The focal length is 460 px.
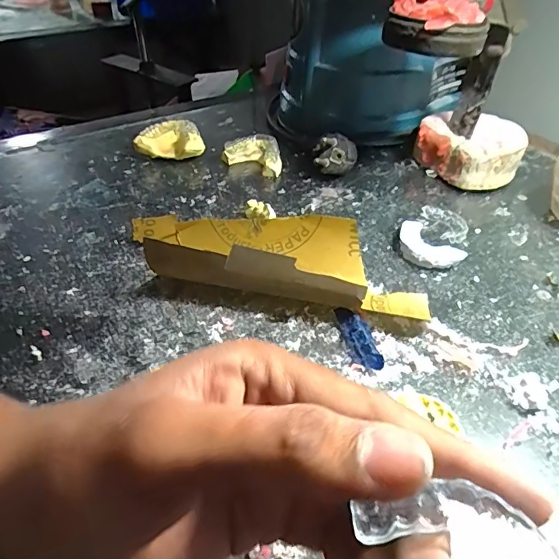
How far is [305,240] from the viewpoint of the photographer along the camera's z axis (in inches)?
13.13

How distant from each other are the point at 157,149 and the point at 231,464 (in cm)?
39.4

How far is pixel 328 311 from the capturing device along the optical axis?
0.993 feet

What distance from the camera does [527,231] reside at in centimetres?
38.0

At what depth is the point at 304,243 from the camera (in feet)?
1.094

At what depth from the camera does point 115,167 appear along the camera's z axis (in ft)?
1.454

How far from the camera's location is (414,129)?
465 mm

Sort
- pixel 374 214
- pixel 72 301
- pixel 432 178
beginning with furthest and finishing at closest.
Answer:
pixel 432 178 → pixel 374 214 → pixel 72 301

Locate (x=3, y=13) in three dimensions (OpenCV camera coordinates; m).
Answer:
(-0.695, -0.670, 1.172)

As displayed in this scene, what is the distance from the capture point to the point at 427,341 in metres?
0.286

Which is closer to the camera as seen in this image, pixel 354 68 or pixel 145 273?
pixel 145 273

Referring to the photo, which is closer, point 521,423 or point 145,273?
point 521,423

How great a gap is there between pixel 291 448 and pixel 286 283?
180 mm

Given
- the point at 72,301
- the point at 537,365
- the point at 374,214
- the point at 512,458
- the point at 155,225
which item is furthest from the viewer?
the point at 374,214

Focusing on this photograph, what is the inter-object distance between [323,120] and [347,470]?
1.418 ft

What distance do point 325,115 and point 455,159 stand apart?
0.465 ft

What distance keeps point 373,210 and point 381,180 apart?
0.054 metres

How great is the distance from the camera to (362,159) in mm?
464

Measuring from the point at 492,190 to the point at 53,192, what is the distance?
1.287ft

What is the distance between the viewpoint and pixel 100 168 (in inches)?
17.33

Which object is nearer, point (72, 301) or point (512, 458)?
point (512, 458)

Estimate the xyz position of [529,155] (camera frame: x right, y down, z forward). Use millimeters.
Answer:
(254, -126, 473)

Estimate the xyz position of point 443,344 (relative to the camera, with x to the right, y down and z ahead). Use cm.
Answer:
(10.0, 4.0, 28.3)
